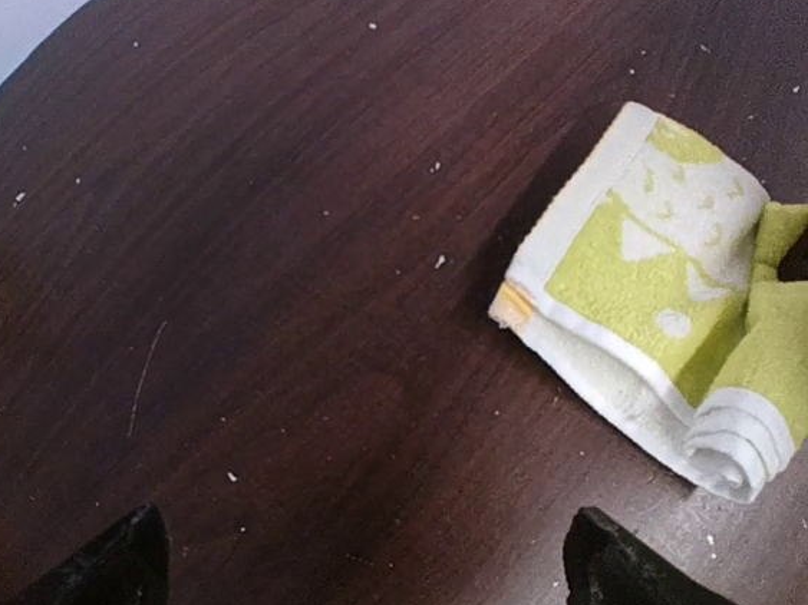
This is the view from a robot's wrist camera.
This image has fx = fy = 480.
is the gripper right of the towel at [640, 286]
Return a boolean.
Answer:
false
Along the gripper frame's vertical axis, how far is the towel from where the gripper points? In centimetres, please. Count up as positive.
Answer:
+2.5
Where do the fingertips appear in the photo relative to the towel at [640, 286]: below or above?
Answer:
below
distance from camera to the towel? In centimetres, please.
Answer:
15.5
